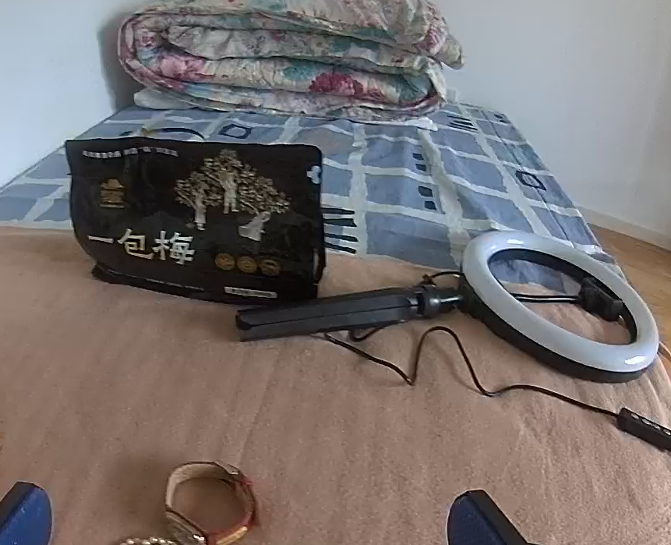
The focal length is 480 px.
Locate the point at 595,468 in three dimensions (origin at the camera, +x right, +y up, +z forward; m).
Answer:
(0.220, -0.146, 0.326)

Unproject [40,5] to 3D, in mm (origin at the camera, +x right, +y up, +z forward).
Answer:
(-521, 545, 689)

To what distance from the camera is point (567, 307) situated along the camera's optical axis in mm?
504

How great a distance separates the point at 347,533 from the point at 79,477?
0.18 metres

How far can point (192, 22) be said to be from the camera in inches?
36.08

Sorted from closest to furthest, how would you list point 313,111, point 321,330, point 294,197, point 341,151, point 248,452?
point 248,452
point 294,197
point 321,330
point 341,151
point 313,111

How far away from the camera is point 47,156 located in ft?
2.64

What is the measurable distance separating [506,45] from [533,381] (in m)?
1.28

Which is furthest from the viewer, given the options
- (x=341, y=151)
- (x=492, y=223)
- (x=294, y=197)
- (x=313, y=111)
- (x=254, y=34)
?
(x=313, y=111)

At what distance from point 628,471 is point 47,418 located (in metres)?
0.47

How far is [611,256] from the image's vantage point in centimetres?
65.9

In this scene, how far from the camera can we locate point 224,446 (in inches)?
12.12

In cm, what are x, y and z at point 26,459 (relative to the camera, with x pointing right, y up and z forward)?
(-21.4, -12.7, 26.6)

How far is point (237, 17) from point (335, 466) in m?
0.93

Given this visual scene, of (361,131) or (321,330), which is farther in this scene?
(361,131)

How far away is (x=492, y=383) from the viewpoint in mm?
393

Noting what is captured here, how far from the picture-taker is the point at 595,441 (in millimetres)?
350

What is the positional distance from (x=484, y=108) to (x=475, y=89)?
2.95 inches

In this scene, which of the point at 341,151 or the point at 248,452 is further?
the point at 341,151

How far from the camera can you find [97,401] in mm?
322

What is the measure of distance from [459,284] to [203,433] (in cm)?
29.9

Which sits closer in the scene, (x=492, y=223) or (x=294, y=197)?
(x=294, y=197)

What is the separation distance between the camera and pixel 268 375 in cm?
37.0
